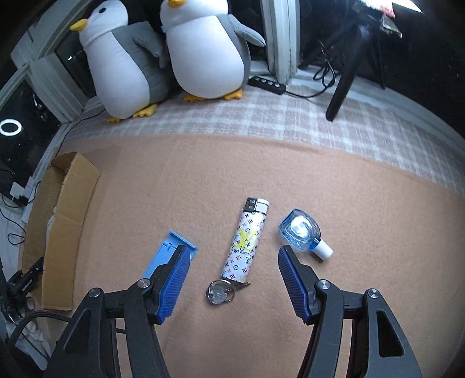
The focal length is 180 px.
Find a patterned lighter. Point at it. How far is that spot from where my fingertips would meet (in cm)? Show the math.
Where the fingertips would meet: at (234, 251), depth ≈ 12.9 cm
Patterned lighter: at (236, 268), depth ≈ 15.1 cm
Forward = object depth − fingertip depth = 15.1 − 12.9 = 2.2 cm
Right of the fingertips ≈ 0.2 cm
Down from the fingertips ≈ 2.2 cm
Total distance = √(forward² + right² + down²) = √(2.2² + 0.2² + 2.2²) = 3.1 cm
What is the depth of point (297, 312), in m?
0.07
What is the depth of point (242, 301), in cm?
14.7
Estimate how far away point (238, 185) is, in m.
0.19
